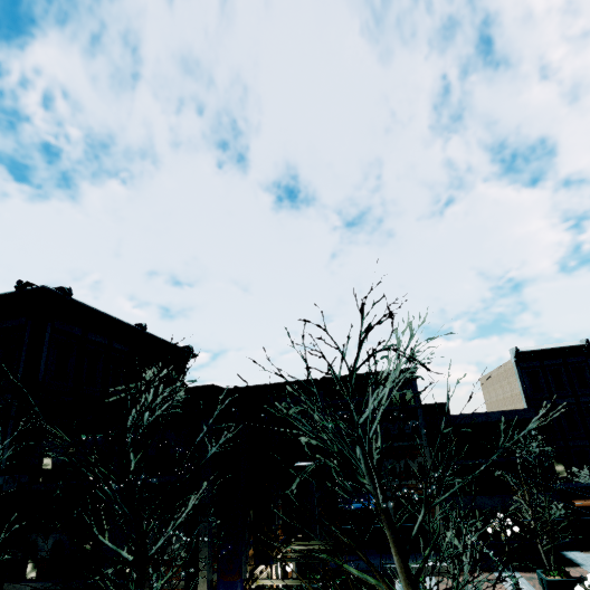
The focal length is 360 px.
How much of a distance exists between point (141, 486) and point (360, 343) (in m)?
5.88

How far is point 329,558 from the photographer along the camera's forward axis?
559cm

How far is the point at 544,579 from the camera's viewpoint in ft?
52.7

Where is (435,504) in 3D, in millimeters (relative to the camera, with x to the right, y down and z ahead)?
(2164, 3303, 5181)

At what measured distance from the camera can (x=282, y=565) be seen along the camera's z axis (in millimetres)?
15059

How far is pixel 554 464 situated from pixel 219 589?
2636cm

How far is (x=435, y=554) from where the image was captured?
69.4 ft

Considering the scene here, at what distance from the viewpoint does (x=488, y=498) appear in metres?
23.5

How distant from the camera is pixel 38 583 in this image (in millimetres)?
10431

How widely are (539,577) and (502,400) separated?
20242mm

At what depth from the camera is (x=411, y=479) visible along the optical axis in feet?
77.0

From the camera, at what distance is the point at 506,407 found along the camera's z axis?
33.0m

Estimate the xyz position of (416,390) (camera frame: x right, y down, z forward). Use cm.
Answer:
(890, 741, 2536)

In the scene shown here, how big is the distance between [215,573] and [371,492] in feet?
24.1

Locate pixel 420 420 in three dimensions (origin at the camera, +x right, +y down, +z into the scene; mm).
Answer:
(8985, 9350, 24504)

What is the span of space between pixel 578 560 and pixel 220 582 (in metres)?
23.0

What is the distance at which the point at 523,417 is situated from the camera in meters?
25.1
